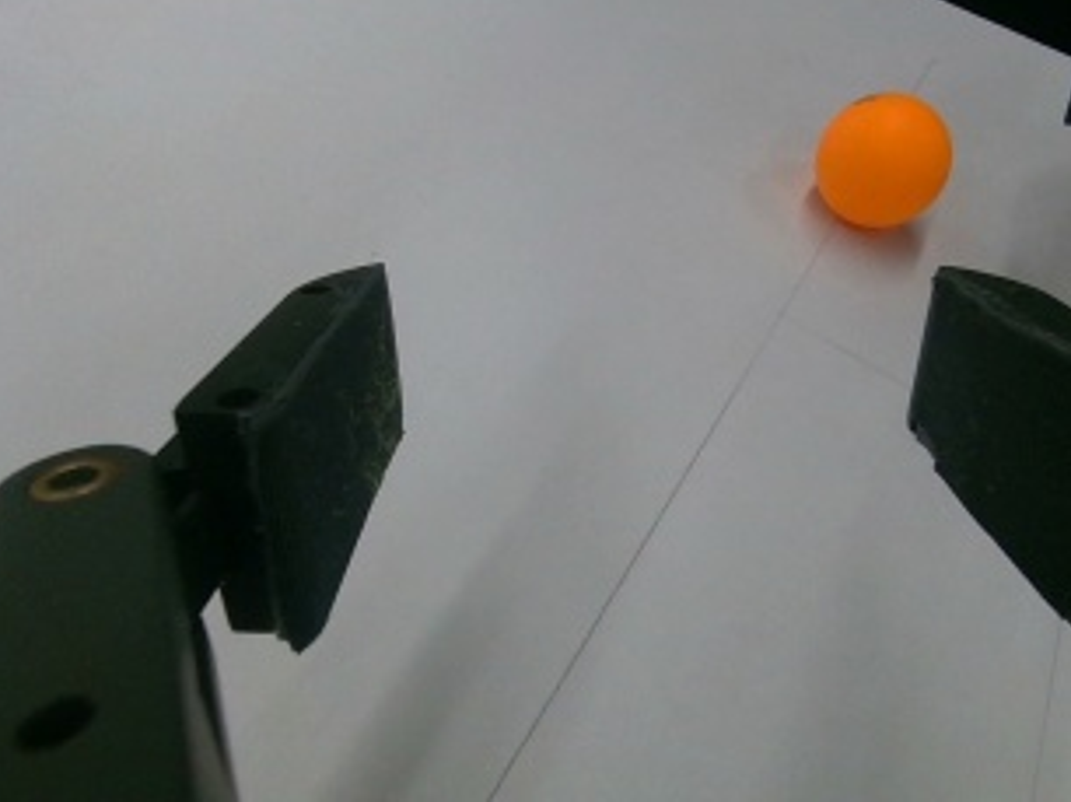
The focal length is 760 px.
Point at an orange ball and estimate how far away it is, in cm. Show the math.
Location: (883, 159)
Edge pixels: (839, 116), (928, 205)
Span in pixels = sqrt((928 - 839)^2 + (205 - 116)^2) = 126 px
True span: about 3.8 cm
Depth = focal length * true span / span in pixels = 760 * 3.8 / 126 = 22.9 cm
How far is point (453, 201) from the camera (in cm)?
21.6
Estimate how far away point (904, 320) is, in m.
0.23
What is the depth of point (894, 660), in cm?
16.2
